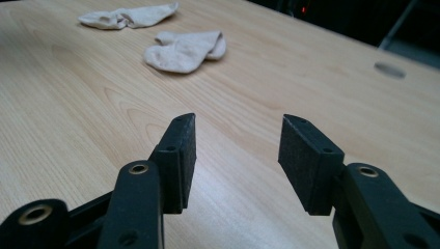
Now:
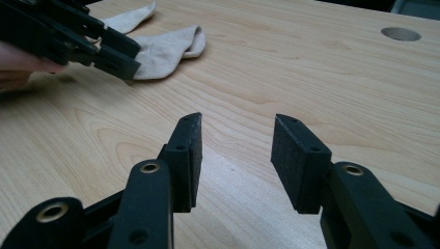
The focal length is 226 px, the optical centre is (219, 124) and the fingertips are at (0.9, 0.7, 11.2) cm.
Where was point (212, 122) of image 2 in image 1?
[231, 118]
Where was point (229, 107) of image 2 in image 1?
[246, 108]
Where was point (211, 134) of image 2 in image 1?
[230, 128]
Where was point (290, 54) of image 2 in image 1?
[298, 71]
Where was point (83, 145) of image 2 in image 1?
[114, 121]
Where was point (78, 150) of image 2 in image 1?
[110, 125]
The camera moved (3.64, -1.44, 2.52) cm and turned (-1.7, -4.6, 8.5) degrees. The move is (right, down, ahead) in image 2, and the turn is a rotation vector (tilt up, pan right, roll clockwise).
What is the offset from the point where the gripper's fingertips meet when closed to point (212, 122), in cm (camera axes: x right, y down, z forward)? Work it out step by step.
Match in image 1: (231, 118)
Lens distortion: small
Without the rotation = (231, 118) rotated by (1.7, 4.6, -8.5) degrees = (248, 108)
Disparity in x = 248 - 212 = 36 px
Pixels from centre = 248 - 219 = 29 px
Depth = (focal length * move right - pixels from centre * move ahead) / disparity = (226 * 3.64 - 29 * 2.52) / 36 = (822.64 - 73.08) / 36 = 749.56 / 36 = 20.8 cm
Right of the camera = (x - centre x) * depth / focal length = (212 - 219) * 20.8 / 226 = -0.6 cm
Down from the camera = (y - centre y) * depth / focal length = (122 - 124) * 20.8 / 226 = -0.2 cm
From the fingertips = (right, down, depth) - fingertips = (-0.6, -0.2, 20.8) - (0.9, 0.7, 11.2) = (-1.5, -0.9, 9.6) cm
If I closed now, would that point be between the fingertips? no
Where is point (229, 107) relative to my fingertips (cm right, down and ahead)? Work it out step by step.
Match in image 1: (246, 108)
Lens distortion: small
Without the rotation = (246, 108) rotated by (1.7, 4.6, -8.5) degrees = (261, 96)
Disparity in x = 261 - 229 = 32 px
Pixels from centre = 261 - 219 = 42 px
Depth = (focal length * move right - pixels from centre * move ahead) / disparity = (226 * 3.64 - 42 * 2.52) / 32 = (822.64 - 105.84) / 32 = 716.8 / 32 = 22.4 cm
Right of the camera = (x - centre x) * depth / focal length = (229 - 219) * 22.4 / 226 = 1.0 cm
Down from the camera = (y - centre y) * depth / focal length = (107 - 124) * 22.4 / 226 = -1.7 cm
From the fingertips = (right, down, depth) - fingertips = (1.0, -1.7, 22.4) - (0.9, 0.7, 11.2) = (0.1, -2.4, 11.2) cm
If I closed now, would that point be between the fingertips? no
